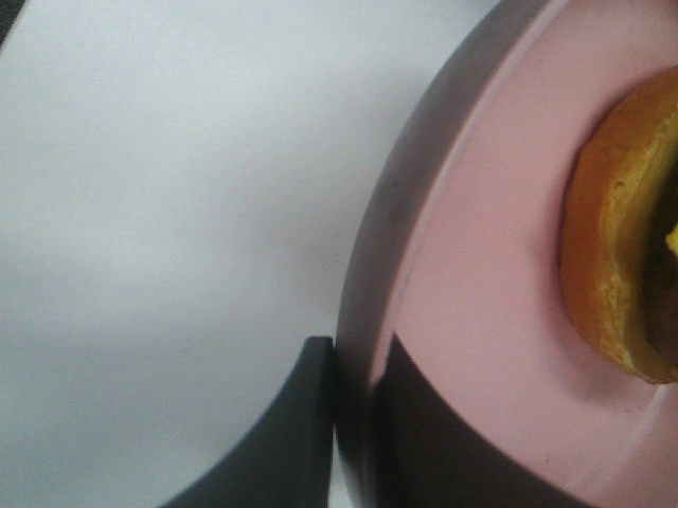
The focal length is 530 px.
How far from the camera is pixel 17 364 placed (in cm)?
18.7

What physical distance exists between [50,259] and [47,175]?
0.097 ft

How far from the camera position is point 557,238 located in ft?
0.487

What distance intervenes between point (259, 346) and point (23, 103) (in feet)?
0.430

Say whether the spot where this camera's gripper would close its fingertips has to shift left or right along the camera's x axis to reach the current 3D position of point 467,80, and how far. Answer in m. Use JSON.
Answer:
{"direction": "right", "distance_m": 0.021}

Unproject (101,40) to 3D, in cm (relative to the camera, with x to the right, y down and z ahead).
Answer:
(-8.0, -6.5, 17.9)

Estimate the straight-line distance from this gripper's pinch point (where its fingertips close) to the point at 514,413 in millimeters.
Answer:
60

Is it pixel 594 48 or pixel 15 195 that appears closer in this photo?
pixel 594 48

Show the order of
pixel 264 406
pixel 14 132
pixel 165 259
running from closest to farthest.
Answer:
pixel 14 132 < pixel 165 259 < pixel 264 406

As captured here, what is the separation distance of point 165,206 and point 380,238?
0.434 ft

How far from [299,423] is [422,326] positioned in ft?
0.176

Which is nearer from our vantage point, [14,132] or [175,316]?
[14,132]

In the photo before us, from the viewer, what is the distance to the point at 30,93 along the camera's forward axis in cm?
17.2

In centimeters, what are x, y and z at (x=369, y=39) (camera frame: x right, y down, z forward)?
(1.3, -8.5, 23.3)

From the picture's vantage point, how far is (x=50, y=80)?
0.174 meters

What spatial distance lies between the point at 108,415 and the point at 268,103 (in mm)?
138

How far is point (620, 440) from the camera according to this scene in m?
0.169

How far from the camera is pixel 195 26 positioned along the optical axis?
194 mm

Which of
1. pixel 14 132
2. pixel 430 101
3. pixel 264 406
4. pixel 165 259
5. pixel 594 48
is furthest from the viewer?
pixel 264 406

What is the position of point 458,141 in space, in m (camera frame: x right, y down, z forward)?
(0.019, -0.014, 0.083)

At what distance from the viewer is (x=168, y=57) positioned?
0.192 meters

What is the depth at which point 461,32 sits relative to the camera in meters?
0.258

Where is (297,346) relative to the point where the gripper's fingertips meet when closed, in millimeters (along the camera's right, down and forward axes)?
(-20, 21, 127)

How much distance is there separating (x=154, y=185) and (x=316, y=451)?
0.149 meters

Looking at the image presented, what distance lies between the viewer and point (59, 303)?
190mm

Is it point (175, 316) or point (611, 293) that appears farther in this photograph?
point (175, 316)

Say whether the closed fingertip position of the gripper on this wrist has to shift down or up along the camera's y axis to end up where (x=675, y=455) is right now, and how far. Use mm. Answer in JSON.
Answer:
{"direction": "down", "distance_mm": 41}
